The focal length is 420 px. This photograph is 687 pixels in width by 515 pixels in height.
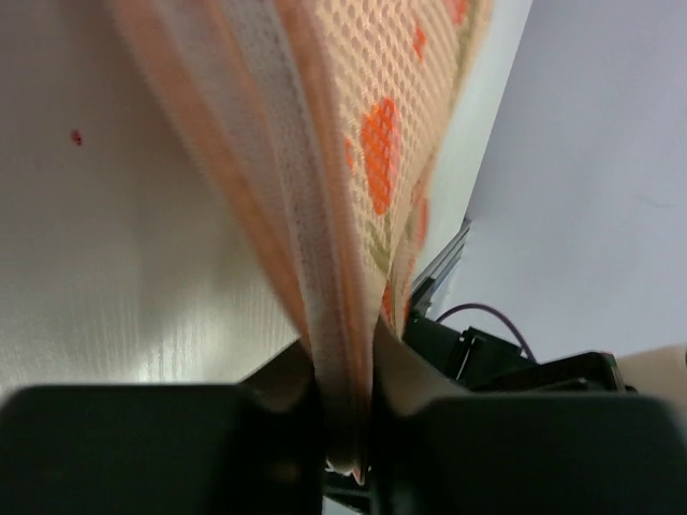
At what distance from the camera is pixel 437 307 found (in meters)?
0.72

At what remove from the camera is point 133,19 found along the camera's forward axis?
93mm

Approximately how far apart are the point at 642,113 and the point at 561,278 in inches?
10.40

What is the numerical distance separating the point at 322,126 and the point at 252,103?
0.02m

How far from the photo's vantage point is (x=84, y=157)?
97mm

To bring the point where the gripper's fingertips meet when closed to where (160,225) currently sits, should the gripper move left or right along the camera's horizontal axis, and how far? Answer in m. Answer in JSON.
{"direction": "left", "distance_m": 0.054}

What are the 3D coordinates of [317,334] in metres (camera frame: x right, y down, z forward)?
(-0.007, 0.017, 0.096)

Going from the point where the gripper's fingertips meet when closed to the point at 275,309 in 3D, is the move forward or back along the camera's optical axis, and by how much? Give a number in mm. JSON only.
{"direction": "forward", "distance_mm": 58}

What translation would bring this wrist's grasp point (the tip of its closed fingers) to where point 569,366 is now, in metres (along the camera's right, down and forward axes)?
(0.082, 0.020, 0.003)

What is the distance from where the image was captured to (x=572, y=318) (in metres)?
0.70

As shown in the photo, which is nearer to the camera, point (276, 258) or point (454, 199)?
point (276, 258)

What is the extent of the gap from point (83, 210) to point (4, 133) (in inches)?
0.93

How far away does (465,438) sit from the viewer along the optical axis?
0.03m

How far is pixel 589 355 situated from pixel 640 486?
0.448 ft

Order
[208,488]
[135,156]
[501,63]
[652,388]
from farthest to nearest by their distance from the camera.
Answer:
[501,63]
[652,388]
[135,156]
[208,488]

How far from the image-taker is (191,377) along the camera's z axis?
0.543 ft

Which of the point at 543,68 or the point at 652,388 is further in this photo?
the point at 543,68

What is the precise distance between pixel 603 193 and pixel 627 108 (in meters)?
0.12

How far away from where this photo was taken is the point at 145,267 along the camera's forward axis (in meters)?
0.12

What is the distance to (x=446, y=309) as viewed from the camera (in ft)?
2.62

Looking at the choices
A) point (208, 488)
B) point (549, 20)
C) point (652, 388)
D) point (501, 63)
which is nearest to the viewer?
point (208, 488)

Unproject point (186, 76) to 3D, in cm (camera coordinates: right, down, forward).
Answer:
(-3.9, -4.4, 10.0)

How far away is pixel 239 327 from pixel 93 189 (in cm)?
9.7

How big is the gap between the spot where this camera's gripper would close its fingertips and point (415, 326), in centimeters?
32.1

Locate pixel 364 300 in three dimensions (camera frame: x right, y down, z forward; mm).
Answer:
(4, 10, 99)

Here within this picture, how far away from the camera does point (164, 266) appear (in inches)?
5.16

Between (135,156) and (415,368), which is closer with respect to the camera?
(415,368)
